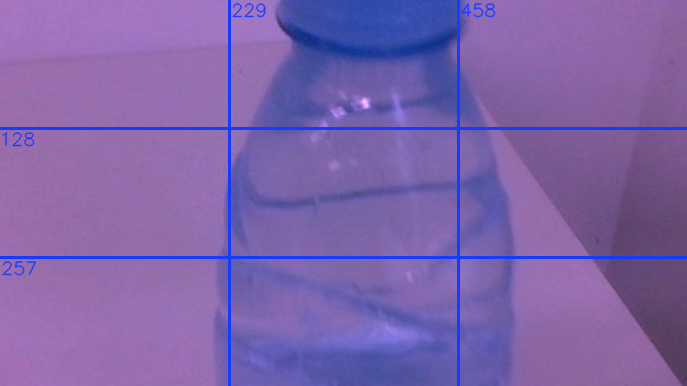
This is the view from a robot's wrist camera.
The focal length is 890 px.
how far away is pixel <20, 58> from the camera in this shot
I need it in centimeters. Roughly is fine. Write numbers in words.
forty-eight centimetres
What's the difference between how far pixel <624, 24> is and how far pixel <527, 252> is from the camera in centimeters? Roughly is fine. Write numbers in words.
nineteen centimetres
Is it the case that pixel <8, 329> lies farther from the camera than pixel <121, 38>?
nope
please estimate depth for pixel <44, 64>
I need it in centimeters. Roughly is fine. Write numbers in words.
forty-eight centimetres
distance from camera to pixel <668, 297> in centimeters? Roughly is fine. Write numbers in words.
fifty-eight centimetres
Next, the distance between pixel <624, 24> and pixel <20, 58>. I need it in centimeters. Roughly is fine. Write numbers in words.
thirty-five centimetres
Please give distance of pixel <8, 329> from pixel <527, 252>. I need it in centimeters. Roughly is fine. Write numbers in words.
twenty centimetres
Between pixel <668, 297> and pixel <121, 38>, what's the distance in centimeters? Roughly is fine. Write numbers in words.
thirty-seven centimetres
